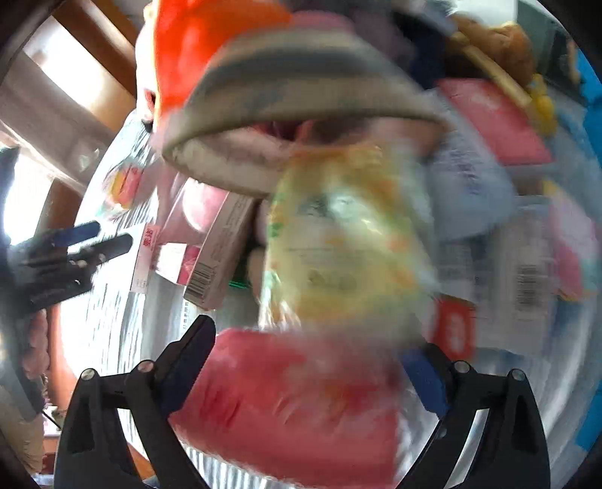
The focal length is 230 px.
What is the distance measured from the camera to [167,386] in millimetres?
59

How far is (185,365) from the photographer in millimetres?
74

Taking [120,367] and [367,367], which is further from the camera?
[120,367]

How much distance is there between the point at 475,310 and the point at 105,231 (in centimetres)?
42.7

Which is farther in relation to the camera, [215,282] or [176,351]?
[215,282]

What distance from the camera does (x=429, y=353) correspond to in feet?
0.251

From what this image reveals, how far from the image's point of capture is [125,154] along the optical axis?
31.2 centimetres

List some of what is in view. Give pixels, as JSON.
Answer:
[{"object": "yellowish crinkly bag", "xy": [338, 248]}, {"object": "striped knit hat", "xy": [297, 87]}, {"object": "soft red pack", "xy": [285, 406]}]

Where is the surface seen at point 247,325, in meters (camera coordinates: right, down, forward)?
(-0.039, 0.051, 0.157)

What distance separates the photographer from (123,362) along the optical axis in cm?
17.9

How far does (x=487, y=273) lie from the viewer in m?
0.098

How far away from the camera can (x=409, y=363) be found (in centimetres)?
8.4

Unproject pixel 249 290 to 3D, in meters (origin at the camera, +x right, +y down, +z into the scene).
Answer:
(-0.038, 0.026, 0.163)

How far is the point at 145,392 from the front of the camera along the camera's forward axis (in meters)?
0.050

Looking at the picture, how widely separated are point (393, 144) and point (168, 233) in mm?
199

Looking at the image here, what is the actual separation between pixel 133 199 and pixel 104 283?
121 mm

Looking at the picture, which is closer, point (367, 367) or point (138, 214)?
point (367, 367)

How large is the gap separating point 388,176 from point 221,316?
5.78 inches
